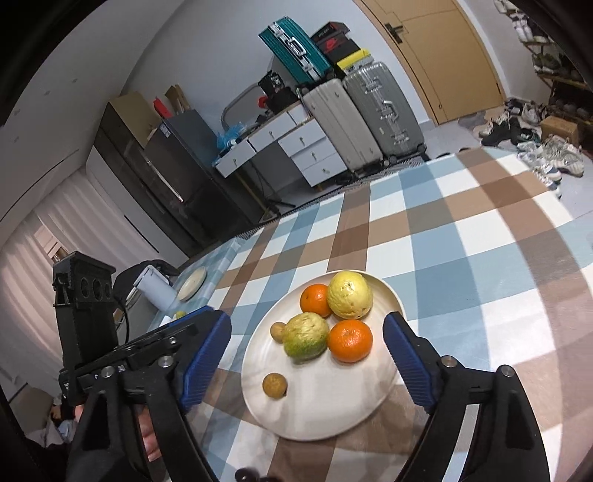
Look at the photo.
**Between the spot at x=171, y=161 and the spot at x=259, y=399, which is further from where the shot was taken? Answer in a sentence.**
The spot at x=171, y=161 is farther.

**Is the spot at x=241, y=174 further away from the camera than the spot at x=358, y=91? Write 1 for yes and 0 for no.**
1

**Which one is closer up, the spot at x=324, y=307 or the spot at x=136, y=208? Tell me briefly.**
Going with the spot at x=324, y=307.

**how far is it the spot at x=281, y=168 to the spot at x=241, y=174
Report lengths in m. Tell me briefly.**
Roughly 0.42 metres.

**Estimate how far from the lens the spot at x=281, y=168 is. Report lengths in m. Tell me briefly.**
About 2.21 metres from the camera.

**What's the length of the vector from the spot at x=136, y=208 to the spot at x=259, y=399, in m? Answer in a sentence.**
The distance is about 3.31 metres.

**How far is the spot at x=358, y=91 from the spot at x=171, y=161, in m? Tell me briefly.**
About 1.80 metres.

